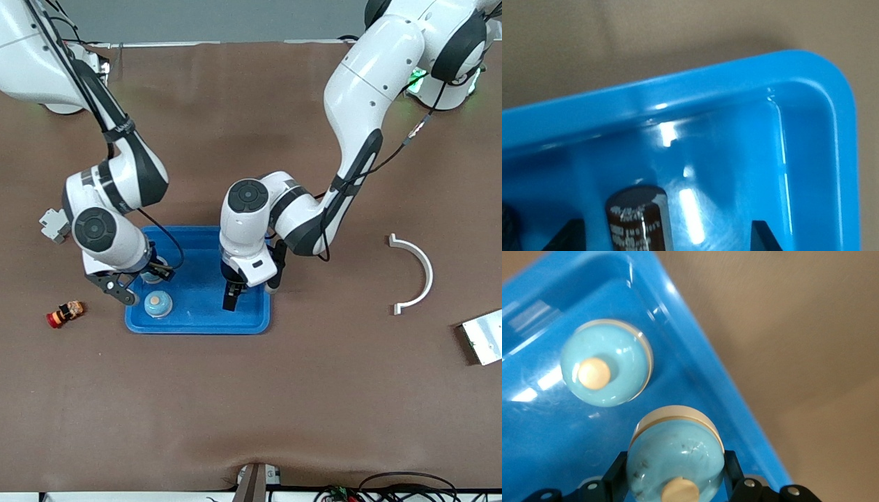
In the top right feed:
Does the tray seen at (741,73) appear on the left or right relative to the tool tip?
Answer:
right
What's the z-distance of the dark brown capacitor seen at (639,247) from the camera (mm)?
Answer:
123 millimetres
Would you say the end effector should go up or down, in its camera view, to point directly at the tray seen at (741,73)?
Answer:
up
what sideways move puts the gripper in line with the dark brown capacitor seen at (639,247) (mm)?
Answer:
left 9 millimetres
